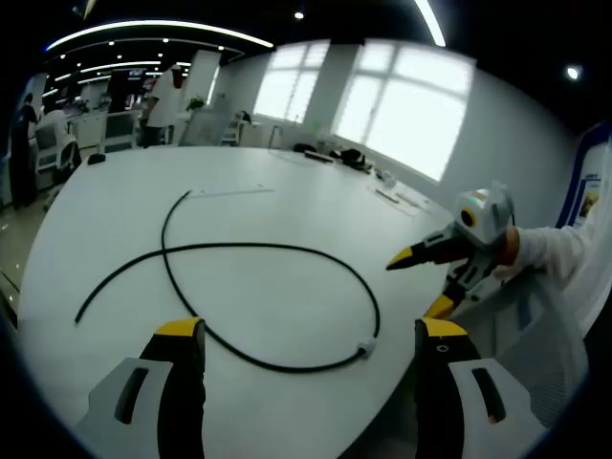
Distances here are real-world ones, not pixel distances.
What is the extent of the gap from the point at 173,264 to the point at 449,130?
8.290ft

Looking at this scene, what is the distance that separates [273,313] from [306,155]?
49.50 inches

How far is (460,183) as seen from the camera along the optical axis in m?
1.723

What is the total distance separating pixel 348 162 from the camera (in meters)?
1.520

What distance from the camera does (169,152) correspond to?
702 mm

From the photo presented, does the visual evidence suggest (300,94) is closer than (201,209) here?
No

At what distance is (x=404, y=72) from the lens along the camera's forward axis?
1699mm

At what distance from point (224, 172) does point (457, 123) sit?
2345 millimetres

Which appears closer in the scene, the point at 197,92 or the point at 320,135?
the point at 320,135

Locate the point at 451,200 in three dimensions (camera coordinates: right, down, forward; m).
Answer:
(1.590, -0.352, 1.840)

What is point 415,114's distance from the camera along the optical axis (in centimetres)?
183.8

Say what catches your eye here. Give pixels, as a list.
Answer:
- cable (268, 245)

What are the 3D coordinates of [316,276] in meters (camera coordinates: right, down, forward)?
(0.013, 0.080, 0.353)

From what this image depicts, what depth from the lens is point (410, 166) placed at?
208.2cm

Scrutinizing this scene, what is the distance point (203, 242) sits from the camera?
331mm

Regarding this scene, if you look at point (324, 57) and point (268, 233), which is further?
point (324, 57)

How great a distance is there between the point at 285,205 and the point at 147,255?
15.32 inches

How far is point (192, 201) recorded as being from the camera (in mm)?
433
